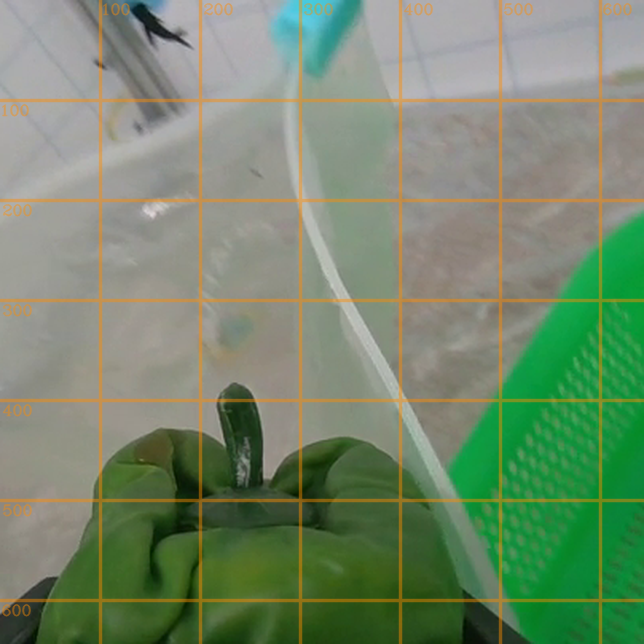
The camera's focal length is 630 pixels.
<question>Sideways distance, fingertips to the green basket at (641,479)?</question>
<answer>About 20.2 cm to the right.</answer>
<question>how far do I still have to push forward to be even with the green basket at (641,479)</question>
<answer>About 19.1 cm along the axis.</answer>
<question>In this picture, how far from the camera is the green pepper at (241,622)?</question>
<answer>It's about 6.9 cm away.</answer>
